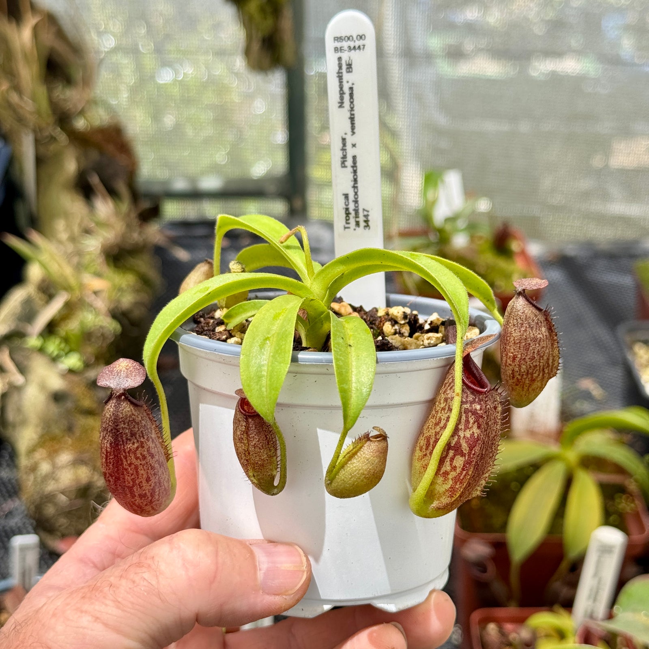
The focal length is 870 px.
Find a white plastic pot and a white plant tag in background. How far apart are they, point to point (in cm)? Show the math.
White plastic pot: pixel (310, 432), depth ~ 25.8 cm
White plant tag in background: pixel (355, 147), depth ~ 28.7 cm
Gap in the image plane ~ 9.2 cm
Depth gap = 28.7 - 25.8 = 2.9 cm
Distance = sqrt(gap in the image plane**2 + depth gap**2) = sqrt(9.2**2 + 2.9**2) = 9.6 cm
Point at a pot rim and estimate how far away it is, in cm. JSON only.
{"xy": [382, 357], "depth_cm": 24.9}
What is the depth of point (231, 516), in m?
0.275
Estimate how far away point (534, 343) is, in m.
0.257
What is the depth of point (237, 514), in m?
0.273
